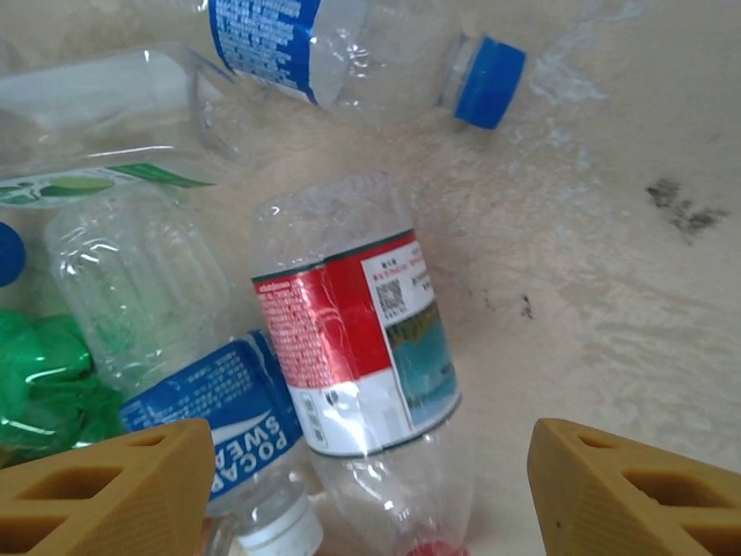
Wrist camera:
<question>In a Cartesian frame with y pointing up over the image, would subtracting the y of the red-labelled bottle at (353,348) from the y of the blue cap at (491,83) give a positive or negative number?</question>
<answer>positive</answer>
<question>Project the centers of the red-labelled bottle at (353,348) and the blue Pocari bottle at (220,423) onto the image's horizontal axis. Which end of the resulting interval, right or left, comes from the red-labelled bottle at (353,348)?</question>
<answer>right</answer>
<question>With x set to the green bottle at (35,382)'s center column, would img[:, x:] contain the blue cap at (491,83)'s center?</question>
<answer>yes</answer>
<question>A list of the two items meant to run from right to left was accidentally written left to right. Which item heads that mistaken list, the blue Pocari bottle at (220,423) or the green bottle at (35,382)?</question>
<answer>the green bottle</answer>
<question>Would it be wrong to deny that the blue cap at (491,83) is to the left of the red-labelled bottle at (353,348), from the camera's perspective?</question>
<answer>no</answer>
